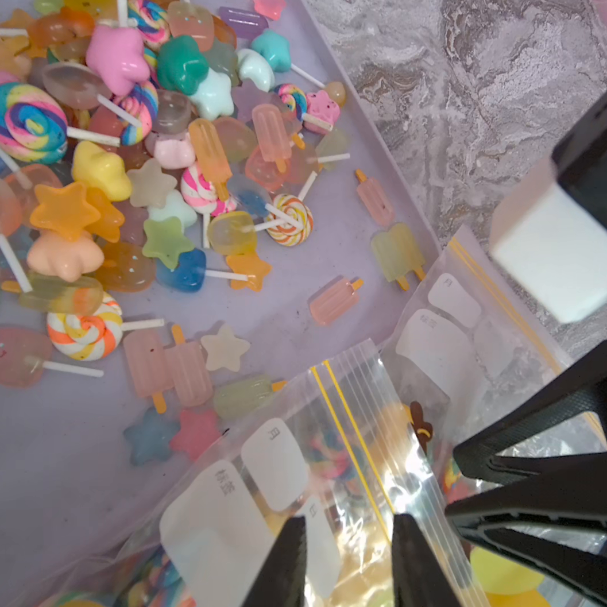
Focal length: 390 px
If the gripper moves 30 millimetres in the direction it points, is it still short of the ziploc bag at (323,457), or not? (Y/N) Y
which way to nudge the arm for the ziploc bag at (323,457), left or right left
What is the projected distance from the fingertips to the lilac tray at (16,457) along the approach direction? 4.6 centimetres
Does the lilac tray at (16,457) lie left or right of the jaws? left
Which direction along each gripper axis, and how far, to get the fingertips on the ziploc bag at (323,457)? left: 1.1 centimetres; down: 2.3 centimetres; forward: 4.5 centimetres
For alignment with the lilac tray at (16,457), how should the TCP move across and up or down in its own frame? left: 12.8 centimetres; down: 2.4 centimetres
